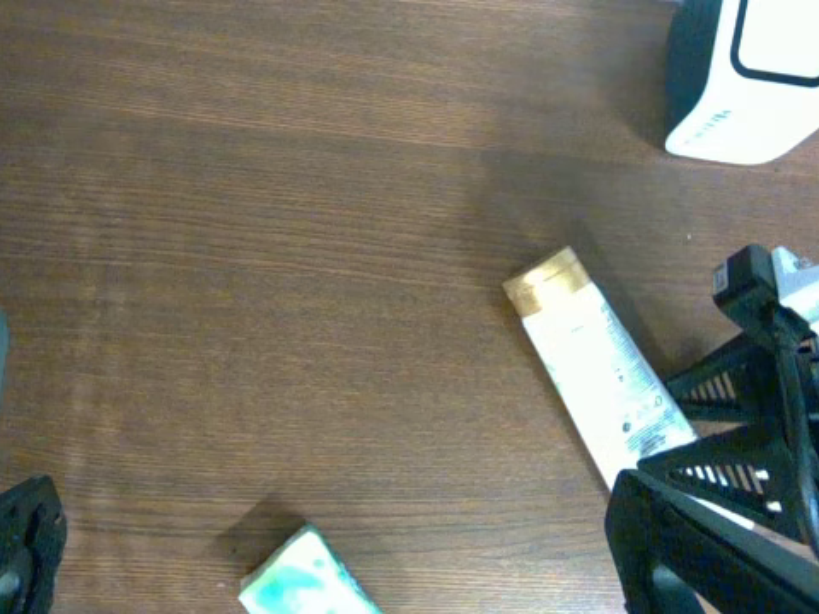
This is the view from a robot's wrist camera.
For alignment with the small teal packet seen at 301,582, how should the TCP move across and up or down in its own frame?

left: 2.1 cm, down: 19.3 cm

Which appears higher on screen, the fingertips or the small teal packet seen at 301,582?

the fingertips

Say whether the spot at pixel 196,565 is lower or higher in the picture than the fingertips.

lower

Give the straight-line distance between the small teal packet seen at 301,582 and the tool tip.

23.4 cm

